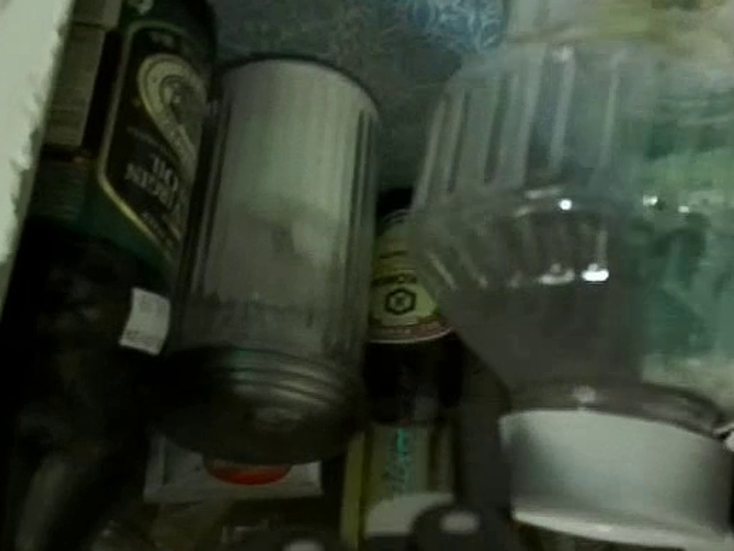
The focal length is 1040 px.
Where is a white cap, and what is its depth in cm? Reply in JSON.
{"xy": [621, 479], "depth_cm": 14.8}
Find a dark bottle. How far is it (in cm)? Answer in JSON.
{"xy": [53, 476], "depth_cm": 27.6}
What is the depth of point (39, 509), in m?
0.27
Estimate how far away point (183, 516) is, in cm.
44.1
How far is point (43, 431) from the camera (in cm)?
27.8
